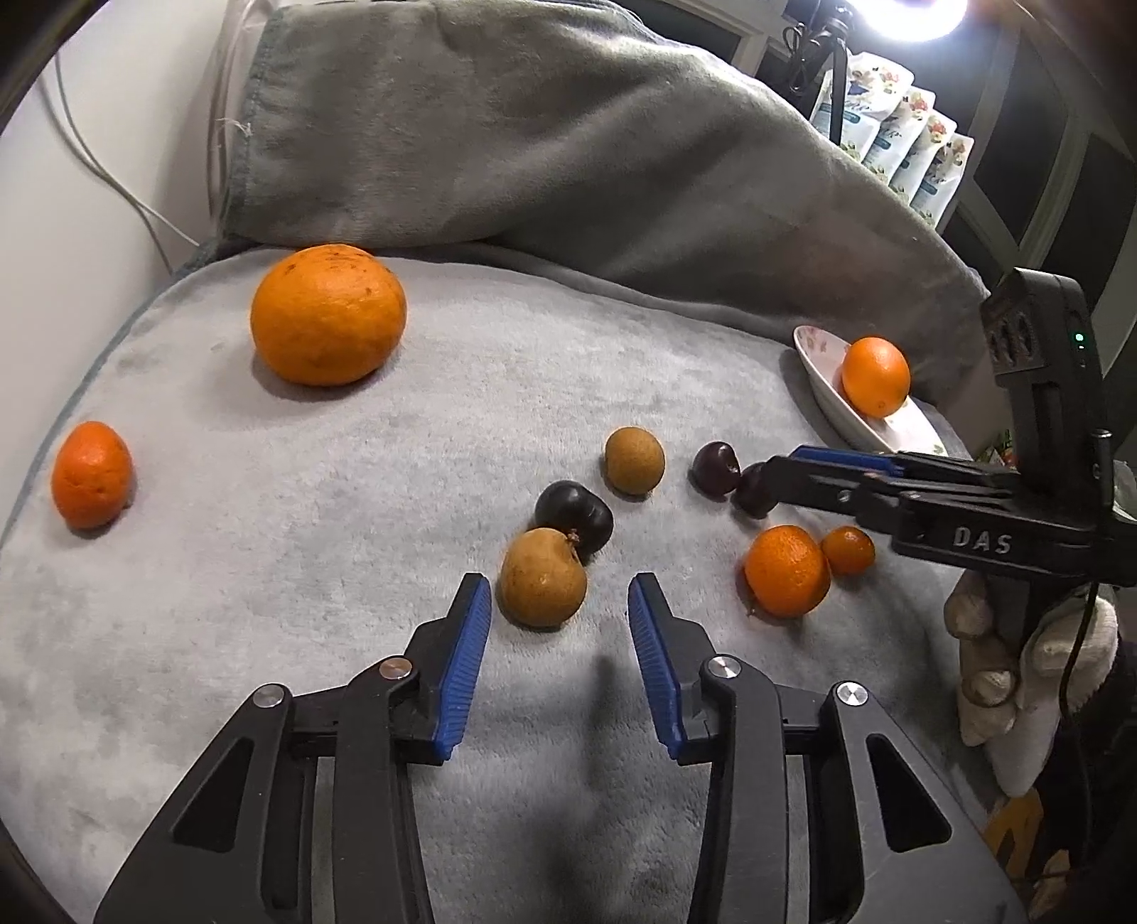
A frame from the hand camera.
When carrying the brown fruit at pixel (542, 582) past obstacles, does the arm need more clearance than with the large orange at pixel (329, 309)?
no
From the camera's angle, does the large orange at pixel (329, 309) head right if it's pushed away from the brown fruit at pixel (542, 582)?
no
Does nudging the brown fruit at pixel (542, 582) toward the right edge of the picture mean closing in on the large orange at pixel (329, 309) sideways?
no
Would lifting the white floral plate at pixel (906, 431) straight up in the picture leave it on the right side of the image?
yes
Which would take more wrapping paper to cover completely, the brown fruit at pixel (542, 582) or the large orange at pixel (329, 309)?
the large orange
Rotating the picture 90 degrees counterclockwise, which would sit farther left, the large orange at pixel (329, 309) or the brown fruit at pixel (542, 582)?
the large orange
